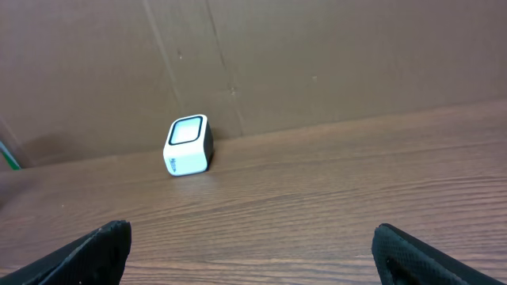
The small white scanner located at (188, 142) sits 0.531 m from the camera.
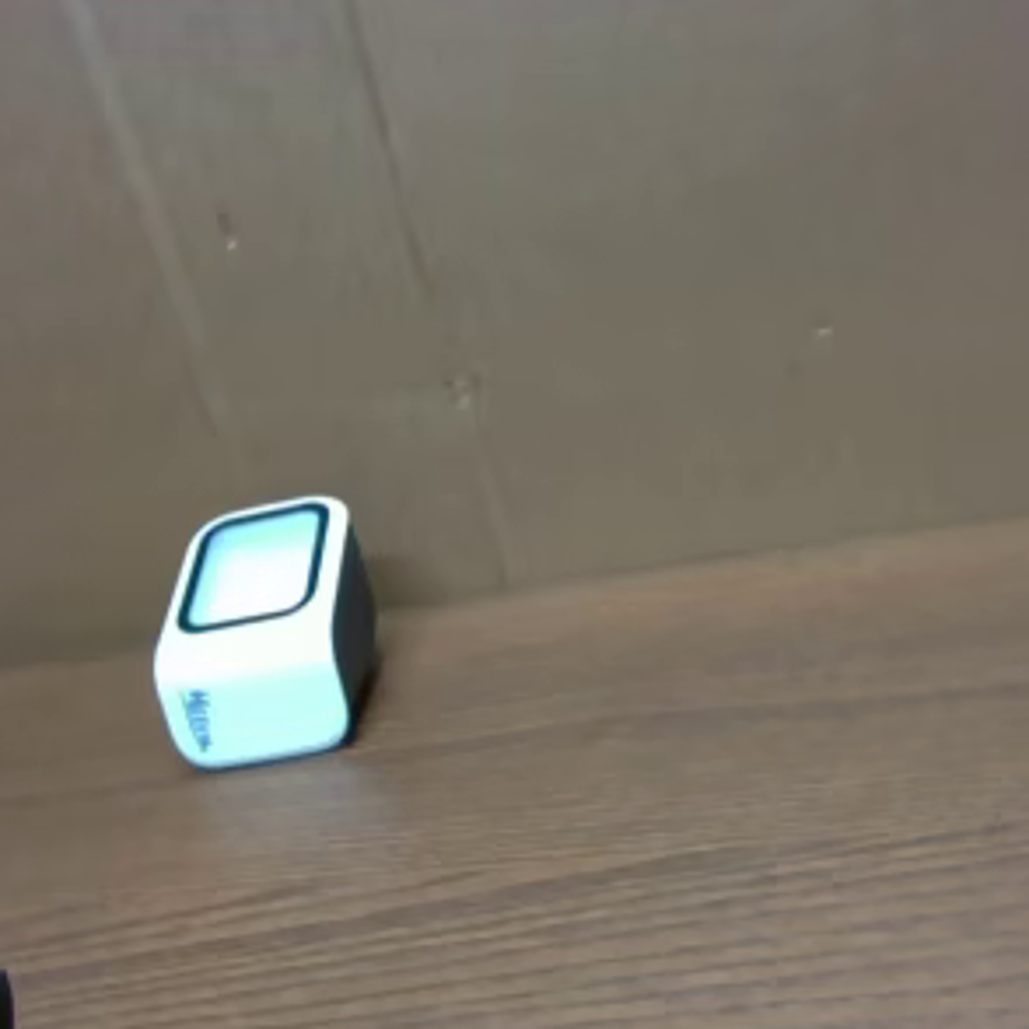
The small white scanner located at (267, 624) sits 0.529 m from the camera.
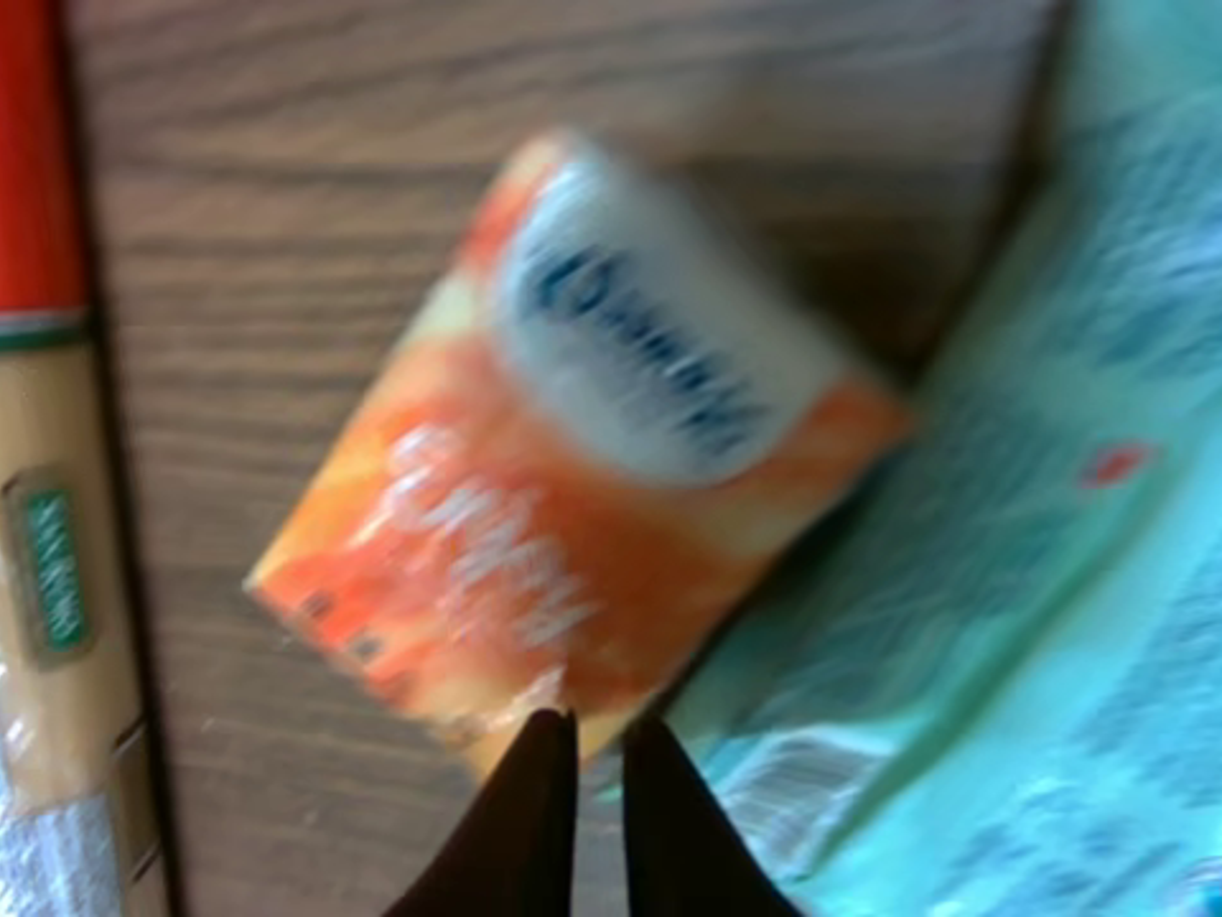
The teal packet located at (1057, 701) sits 0.091 m from the camera.
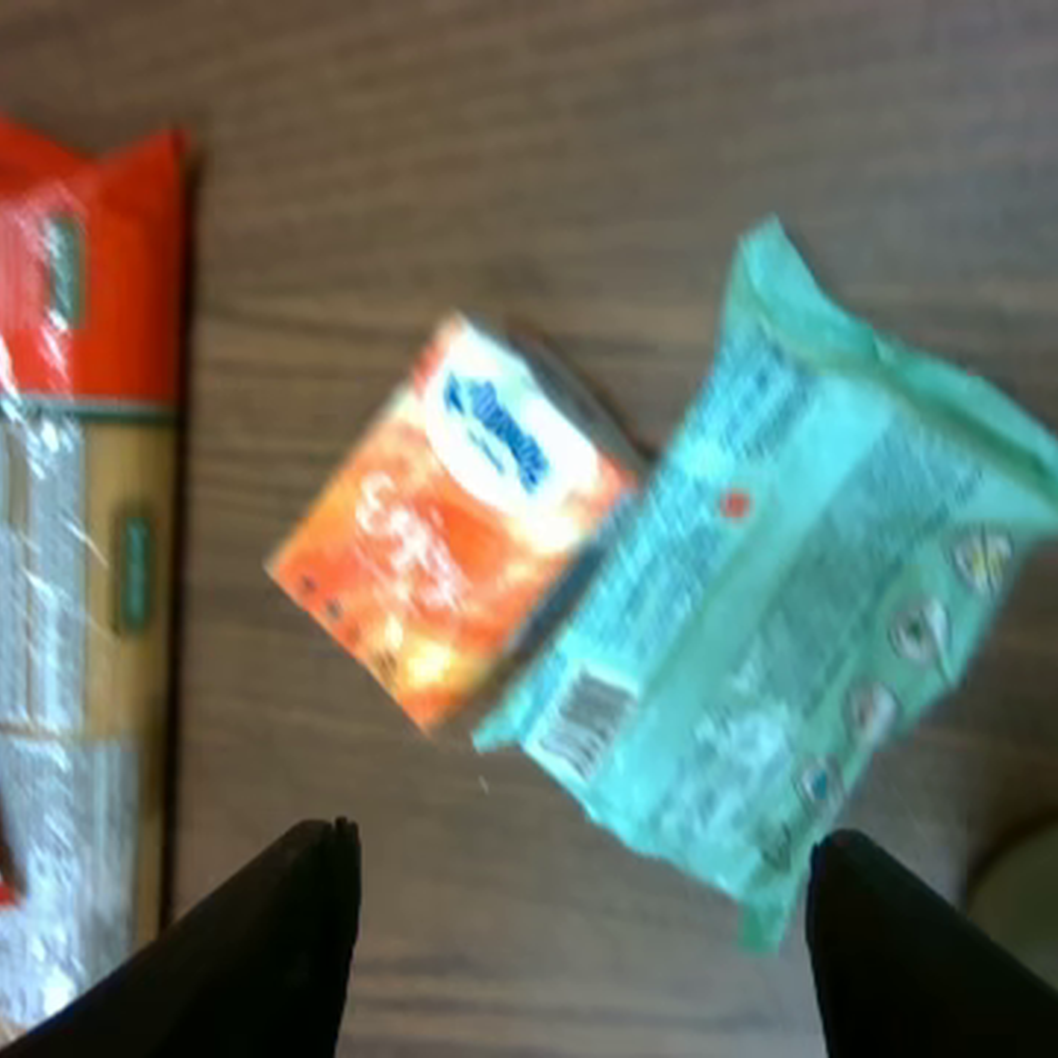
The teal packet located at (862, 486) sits 0.170 m from the camera.
